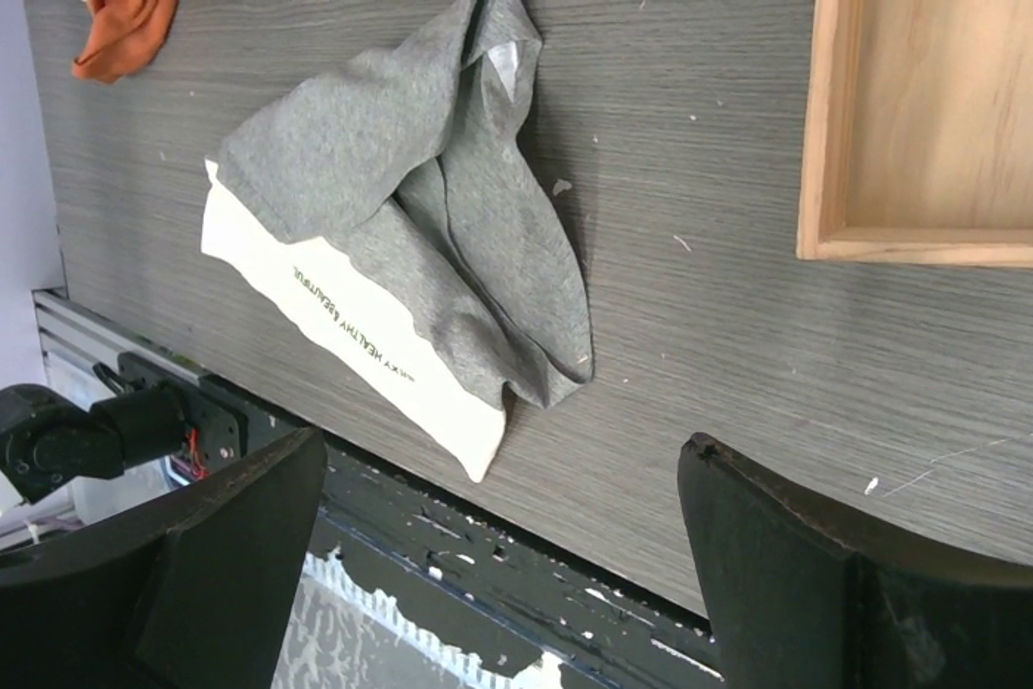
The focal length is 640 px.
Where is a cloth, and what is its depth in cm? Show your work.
Pixel: (375, 183)
Edge pixels: (317, 76), (591, 375)
Size in the image = √((591 − 317)² + (375 − 76)²) = 406 px
Physical size ≈ 21.4 cm
Depth = focal length × physical size / size in the image = 640 × 21.4 / 406 = 33.7 cm
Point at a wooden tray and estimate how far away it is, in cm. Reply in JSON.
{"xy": [974, 129], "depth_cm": 20.5}
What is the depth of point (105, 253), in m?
0.597
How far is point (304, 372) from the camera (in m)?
0.456
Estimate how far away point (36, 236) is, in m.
0.704
